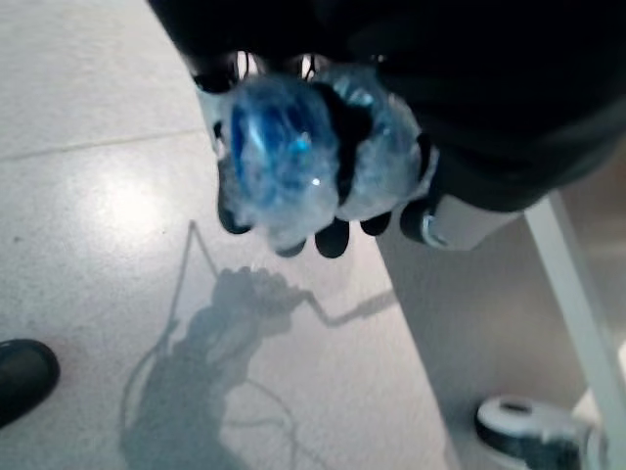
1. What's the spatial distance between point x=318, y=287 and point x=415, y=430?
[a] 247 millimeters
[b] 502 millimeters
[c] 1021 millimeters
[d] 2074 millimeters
[a]
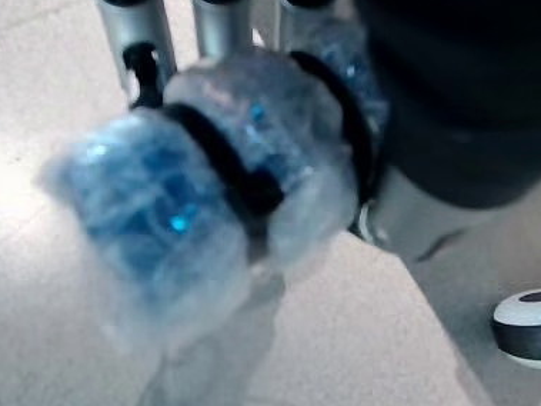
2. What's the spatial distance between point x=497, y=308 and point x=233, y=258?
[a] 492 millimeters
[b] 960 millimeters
[a]
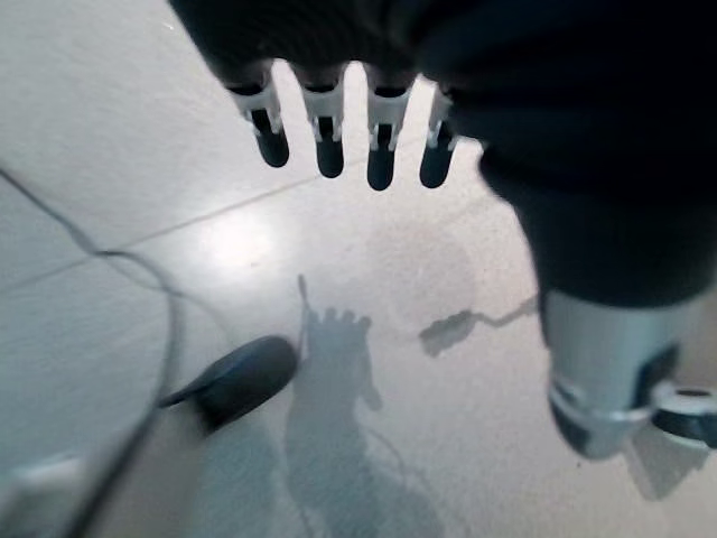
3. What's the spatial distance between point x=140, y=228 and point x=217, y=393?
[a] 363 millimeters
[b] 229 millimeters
[b]
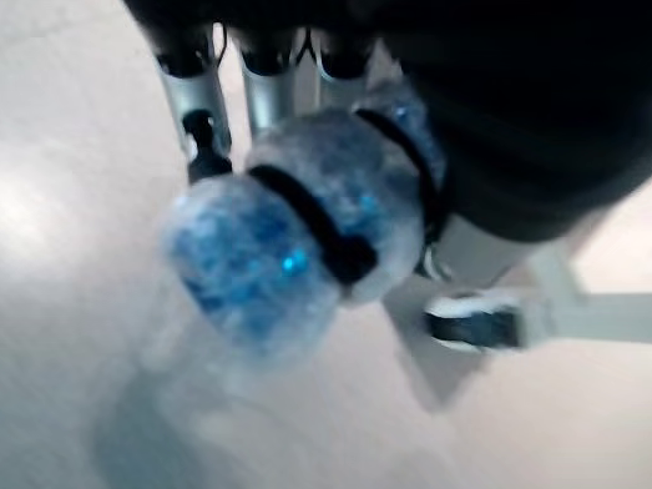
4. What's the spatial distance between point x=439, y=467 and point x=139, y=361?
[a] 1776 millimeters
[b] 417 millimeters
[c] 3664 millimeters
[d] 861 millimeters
[b]
